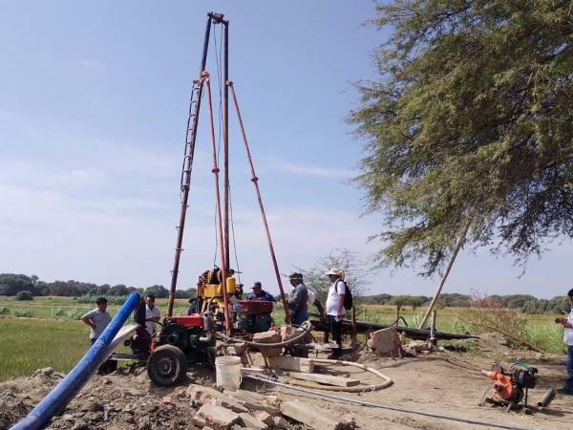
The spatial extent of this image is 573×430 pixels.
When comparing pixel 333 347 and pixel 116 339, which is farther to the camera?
pixel 333 347

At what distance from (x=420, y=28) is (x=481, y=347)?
753cm

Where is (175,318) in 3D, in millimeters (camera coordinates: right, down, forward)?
(-1987, 1850, 10786)

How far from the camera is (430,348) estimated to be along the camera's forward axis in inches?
490

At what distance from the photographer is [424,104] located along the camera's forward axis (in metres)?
11.0

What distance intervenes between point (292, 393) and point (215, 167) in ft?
17.0

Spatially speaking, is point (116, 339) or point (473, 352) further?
point (473, 352)

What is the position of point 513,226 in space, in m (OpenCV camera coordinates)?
(4.76, 0.25, 12.91)

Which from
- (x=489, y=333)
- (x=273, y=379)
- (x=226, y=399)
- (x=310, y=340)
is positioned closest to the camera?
(x=226, y=399)

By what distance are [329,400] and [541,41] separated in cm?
680

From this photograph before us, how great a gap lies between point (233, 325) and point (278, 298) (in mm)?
2993

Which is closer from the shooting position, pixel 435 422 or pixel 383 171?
pixel 435 422

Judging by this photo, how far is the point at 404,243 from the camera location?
1217 cm

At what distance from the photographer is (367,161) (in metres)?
13.4

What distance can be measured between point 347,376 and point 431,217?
3.24m

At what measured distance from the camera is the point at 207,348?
1062cm

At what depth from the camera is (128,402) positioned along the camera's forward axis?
6.71 metres

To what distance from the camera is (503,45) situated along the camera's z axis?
1030cm

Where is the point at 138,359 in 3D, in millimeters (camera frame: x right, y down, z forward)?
(-2612, 2560, 10673)

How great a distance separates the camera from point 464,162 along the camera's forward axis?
34.2 ft

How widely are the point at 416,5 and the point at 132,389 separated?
28.4 feet

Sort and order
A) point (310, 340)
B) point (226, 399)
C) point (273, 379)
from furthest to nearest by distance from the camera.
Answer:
point (310, 340) → point (273, 379) → point (226, 399)

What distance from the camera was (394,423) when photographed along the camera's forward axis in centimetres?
755
